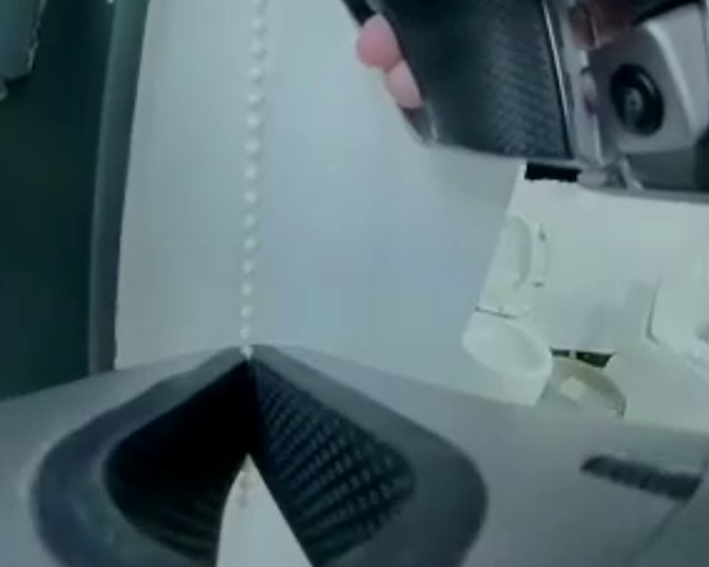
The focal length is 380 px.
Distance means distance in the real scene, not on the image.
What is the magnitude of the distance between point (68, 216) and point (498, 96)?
225 millimetres

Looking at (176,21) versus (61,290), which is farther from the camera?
(61,290)

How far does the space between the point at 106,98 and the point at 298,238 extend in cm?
13.8

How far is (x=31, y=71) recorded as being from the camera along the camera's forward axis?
135mm

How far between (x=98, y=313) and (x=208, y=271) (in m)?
0.078

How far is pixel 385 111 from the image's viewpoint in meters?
0.195

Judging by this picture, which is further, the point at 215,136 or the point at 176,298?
the point at 176,298

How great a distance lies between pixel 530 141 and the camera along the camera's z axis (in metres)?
0.130

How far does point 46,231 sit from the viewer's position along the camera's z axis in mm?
179

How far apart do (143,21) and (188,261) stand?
0.511 feet

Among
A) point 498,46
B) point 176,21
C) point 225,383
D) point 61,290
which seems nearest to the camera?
point 225,383

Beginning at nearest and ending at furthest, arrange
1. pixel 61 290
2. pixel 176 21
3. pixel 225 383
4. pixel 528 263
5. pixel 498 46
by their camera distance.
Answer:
pixel 225 383 < pixel 498 46 < pixel 176 21 < pixel 61 290 < pixel 528 263

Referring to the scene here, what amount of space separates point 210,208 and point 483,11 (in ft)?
0.584

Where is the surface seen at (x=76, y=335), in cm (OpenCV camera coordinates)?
(-17.8, 4.6, 21.3)

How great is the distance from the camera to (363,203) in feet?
0.714

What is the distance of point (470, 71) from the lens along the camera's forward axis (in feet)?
0.386

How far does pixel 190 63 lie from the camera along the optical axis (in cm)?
17.5

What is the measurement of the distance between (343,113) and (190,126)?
91 millimetres

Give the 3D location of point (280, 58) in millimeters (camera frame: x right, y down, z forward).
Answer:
(-36, -121, 178)

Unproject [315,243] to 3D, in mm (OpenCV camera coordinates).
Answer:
(-22, -23, 227)

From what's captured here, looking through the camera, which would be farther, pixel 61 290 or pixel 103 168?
pixel 61 290

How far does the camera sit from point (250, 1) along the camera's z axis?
163 millimetres

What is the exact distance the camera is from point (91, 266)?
191 millimetres
